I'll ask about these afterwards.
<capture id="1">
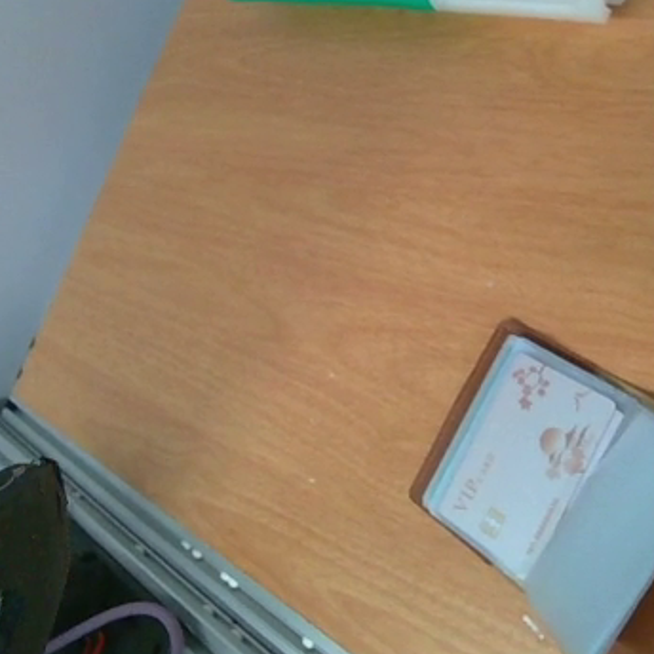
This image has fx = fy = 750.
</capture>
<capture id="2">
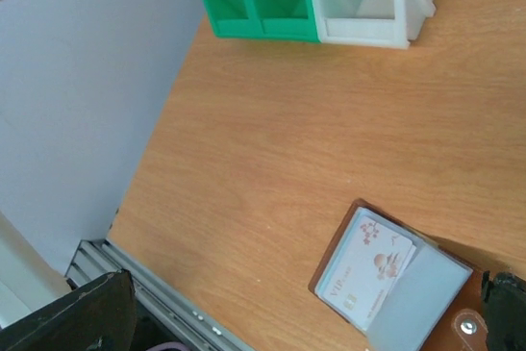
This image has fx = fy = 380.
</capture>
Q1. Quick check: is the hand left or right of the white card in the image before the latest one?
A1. left

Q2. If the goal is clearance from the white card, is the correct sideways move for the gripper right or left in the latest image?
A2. left

